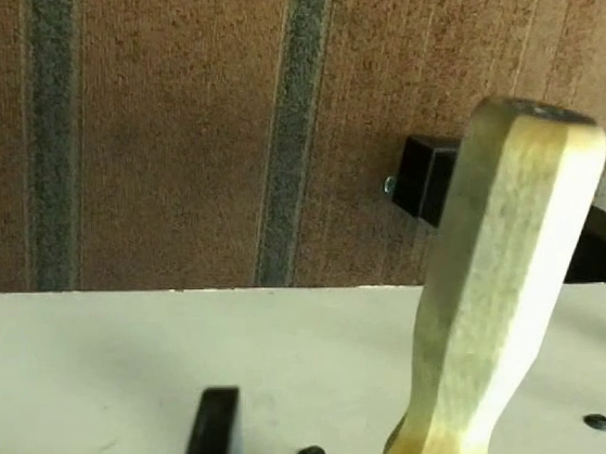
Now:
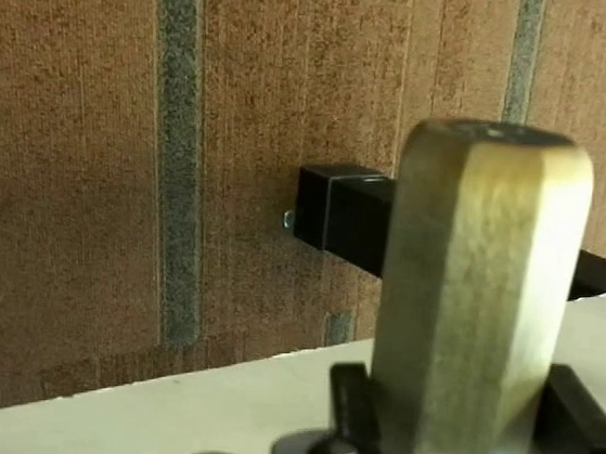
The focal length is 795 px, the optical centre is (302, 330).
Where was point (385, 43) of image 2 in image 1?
[507, 24]
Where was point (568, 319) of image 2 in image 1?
out of view
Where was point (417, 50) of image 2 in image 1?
[539, 34]
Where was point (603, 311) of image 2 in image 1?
out of view
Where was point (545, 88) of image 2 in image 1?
out of view
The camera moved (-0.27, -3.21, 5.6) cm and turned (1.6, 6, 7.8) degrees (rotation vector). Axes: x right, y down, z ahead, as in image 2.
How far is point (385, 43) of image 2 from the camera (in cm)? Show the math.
In image 1: (507, 24)
Lens distortion: small
With the camera's turn undone = (507, 24) rotated by (-1.6, -6, -7.8) degrees = (379, 36)
Parallax in y = 36 - 43 = -7 px, too small to triangulate
Depth ≈ 113.7 cm
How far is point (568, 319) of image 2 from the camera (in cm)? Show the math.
In image 1: out of view, so can't triangulate
Depth ≈ 61.1 cm
